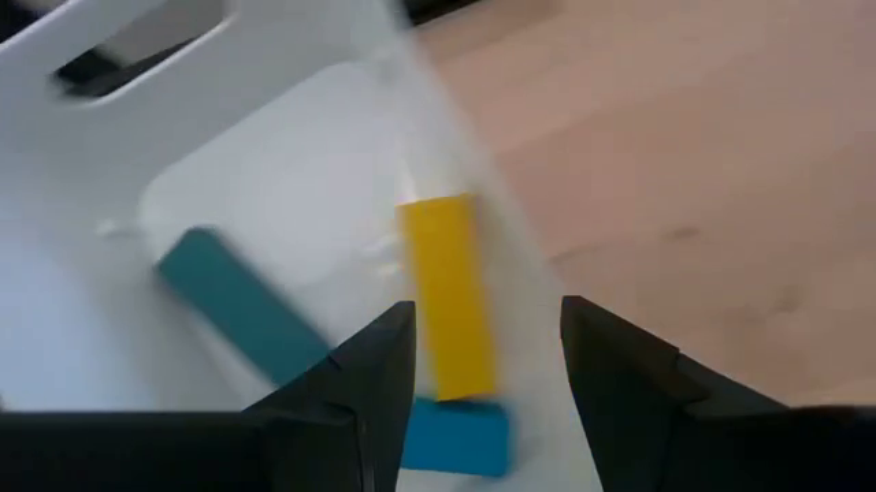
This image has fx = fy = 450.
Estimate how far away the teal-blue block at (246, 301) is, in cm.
17.6
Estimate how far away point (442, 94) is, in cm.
18.8
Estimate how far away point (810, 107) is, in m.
0.184
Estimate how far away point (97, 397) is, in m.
0.130
